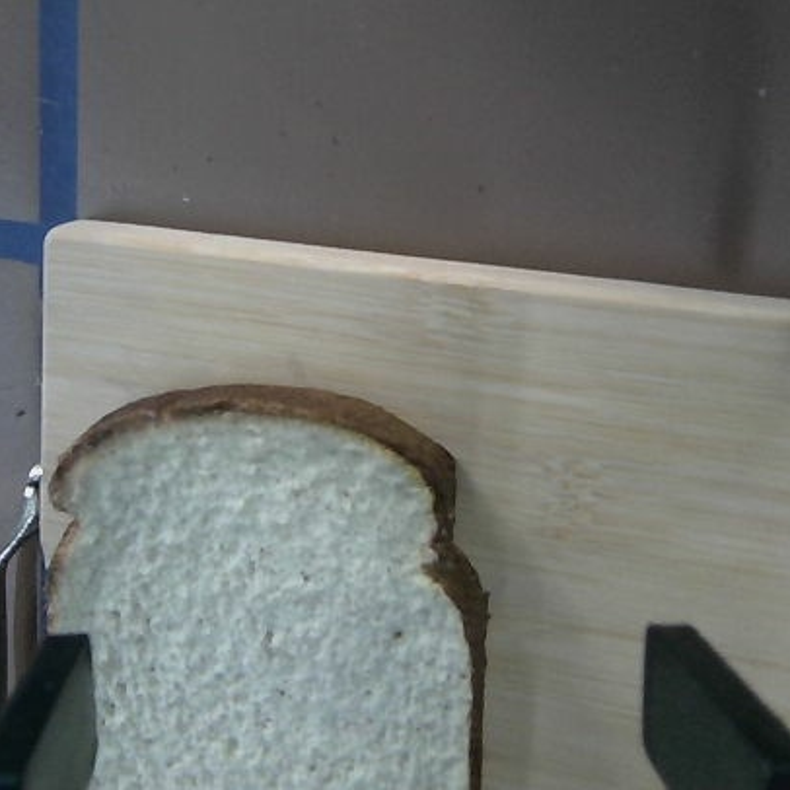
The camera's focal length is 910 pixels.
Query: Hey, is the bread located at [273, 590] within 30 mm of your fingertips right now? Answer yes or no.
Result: no
